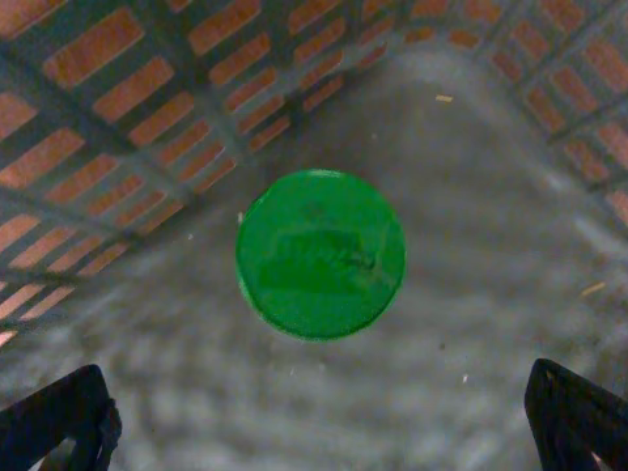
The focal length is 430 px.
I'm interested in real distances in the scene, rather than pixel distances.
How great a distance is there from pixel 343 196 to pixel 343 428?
0.14 meters

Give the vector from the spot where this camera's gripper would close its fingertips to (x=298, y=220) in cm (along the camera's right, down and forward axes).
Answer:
(-0.6, -4.0, 6.4)

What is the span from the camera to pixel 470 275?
240 millimetres

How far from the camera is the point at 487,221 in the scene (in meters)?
0.24

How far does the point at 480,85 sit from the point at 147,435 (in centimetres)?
27.0

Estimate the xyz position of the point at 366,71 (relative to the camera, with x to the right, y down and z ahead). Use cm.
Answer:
(2.9, -9.1, 23.4)

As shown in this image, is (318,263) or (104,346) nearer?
(318,263)

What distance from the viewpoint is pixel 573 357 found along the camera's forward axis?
0.773 ft

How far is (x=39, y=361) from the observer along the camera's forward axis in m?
0.24

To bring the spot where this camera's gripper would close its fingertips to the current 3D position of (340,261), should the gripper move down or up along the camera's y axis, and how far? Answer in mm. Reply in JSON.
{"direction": "up", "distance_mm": 25}

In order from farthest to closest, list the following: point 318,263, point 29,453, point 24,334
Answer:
point 24,334
point 318,263
point 29,453

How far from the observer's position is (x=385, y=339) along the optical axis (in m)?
0.24

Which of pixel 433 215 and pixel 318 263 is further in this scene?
pixel 433 215

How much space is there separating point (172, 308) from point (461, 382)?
0.17m

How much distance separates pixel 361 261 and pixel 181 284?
0.419 ft

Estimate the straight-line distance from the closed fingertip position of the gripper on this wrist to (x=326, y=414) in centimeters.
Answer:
15.6

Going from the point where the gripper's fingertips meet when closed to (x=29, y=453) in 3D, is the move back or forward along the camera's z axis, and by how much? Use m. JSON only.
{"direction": "back", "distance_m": 0.025}

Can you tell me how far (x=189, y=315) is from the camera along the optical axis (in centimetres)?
24.0

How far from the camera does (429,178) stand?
24.3cm

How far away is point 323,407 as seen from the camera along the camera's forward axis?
23.7 cm

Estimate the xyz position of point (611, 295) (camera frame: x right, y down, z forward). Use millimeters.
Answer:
(168, 34, 235)

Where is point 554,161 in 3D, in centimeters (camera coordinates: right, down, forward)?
(13.5, -4.1, 23.5)

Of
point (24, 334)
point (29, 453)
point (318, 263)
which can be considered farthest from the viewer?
point (24, 334)

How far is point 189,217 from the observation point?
0.789 ft

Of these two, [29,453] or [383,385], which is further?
[383,385]

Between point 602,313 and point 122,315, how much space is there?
0.27 meters

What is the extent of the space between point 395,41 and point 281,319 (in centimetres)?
16.2
